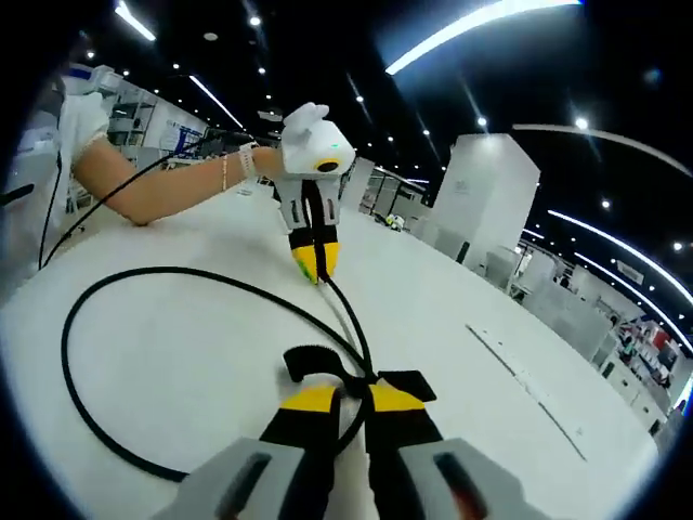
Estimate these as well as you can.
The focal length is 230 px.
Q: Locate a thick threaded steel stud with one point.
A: I don't see a thick threaded steel stud.
Q: Locate a strap and estimate the distance from the camera (centimetres).
A: 417,382, 17 cm
Q: is the spot at pixel 208,244 behind the spot at pixel 414,86 depth-wise
Answer yes or no.
A: No
Q: How far is the spot at pixel 496,308 from where the picture was taken? A rough figure will do.
A: 51 cm
